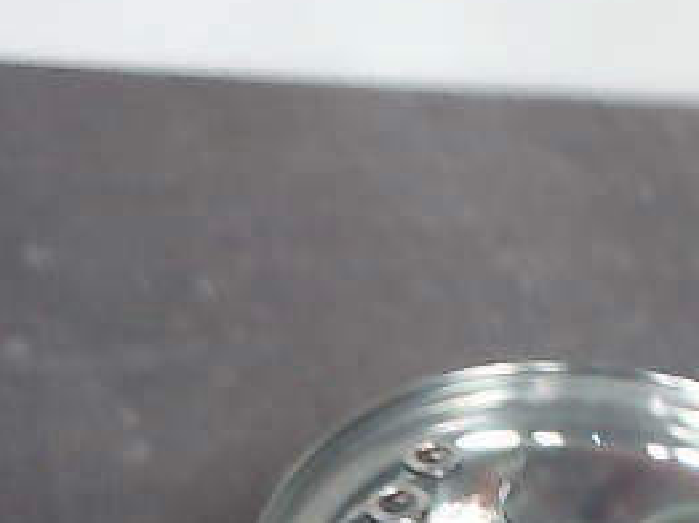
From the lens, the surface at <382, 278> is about 65.2cm away.
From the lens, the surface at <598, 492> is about 37.8cm away.
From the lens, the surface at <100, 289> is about 60.3cm away.
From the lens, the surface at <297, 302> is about 62.1cm away.
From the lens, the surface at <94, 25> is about 76.3cm away.
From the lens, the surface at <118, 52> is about 77.7cm away.
